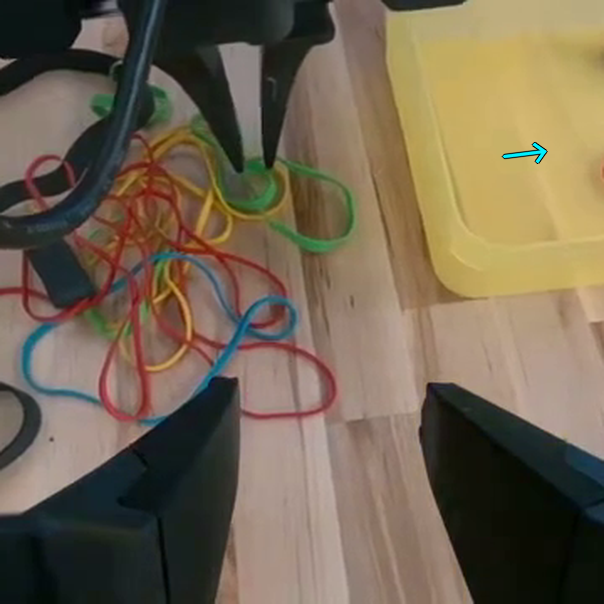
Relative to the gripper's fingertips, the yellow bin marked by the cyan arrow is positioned 0.129 metres to the right, 0.030 metres up and 0.207 metres forward.
